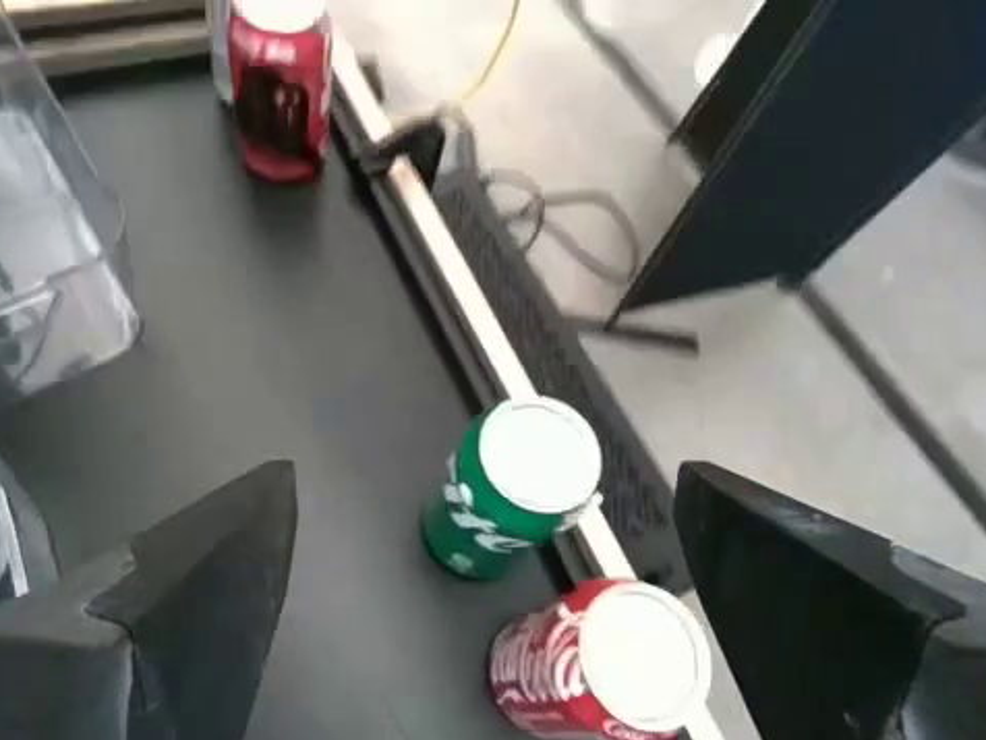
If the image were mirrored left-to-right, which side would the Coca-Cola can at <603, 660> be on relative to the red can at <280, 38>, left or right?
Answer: left
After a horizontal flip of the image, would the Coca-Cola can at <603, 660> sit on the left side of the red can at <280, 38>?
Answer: yes
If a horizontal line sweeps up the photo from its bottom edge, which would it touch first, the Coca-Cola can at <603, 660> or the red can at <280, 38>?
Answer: the Coca-Cola can
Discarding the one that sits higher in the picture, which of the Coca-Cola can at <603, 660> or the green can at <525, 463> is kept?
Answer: the Coca-Cola can
